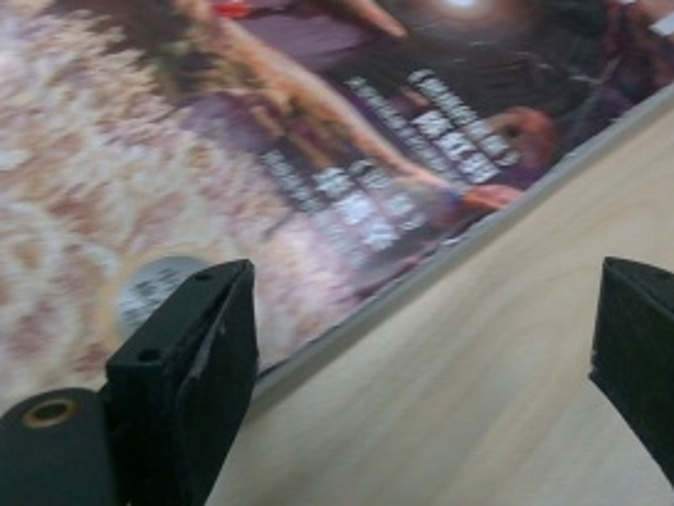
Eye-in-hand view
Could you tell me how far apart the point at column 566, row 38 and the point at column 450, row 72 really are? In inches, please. 1.7 in
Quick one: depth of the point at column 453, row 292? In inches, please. 5.1 in
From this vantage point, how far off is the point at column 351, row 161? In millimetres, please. 145 mm
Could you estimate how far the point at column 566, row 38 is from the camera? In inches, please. 6.6 in
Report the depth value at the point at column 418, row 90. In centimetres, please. 15.6 cm
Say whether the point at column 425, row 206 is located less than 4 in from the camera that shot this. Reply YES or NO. NO
